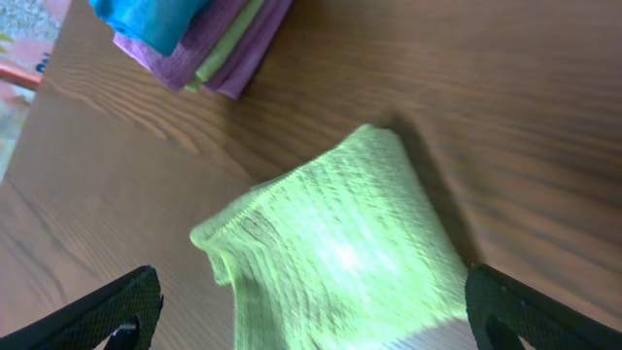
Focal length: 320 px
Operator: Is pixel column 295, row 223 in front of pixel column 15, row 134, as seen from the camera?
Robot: Yes
